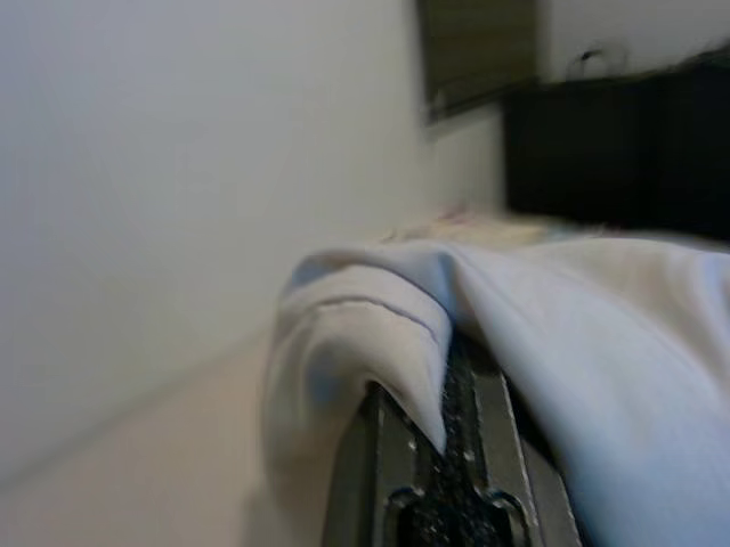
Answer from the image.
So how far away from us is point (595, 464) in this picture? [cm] 6.8
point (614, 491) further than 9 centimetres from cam no
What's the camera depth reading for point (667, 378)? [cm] 7.9
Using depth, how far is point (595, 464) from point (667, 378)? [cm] 2.4
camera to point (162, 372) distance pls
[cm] 87.0
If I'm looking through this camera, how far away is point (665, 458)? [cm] 6.8
